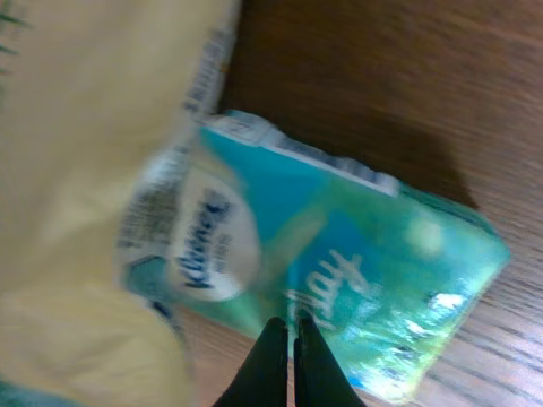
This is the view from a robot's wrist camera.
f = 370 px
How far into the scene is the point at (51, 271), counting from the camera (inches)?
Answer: It's about 3.3 in away.
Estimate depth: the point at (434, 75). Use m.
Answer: Its depth is about 0.088 m.
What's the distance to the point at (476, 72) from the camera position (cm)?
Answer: About 8.5 cm.
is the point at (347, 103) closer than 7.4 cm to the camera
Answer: Nope.
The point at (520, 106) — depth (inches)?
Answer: 3.3 in or so.
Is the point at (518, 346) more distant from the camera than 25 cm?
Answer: Nope.
